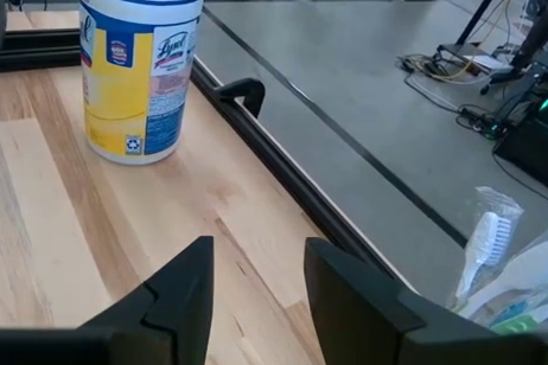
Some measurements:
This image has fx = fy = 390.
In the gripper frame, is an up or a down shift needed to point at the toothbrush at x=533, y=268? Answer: down
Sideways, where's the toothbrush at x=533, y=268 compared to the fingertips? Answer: 15.5 centimeters to the right
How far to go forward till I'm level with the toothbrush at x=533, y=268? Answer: 8.0 centimeters
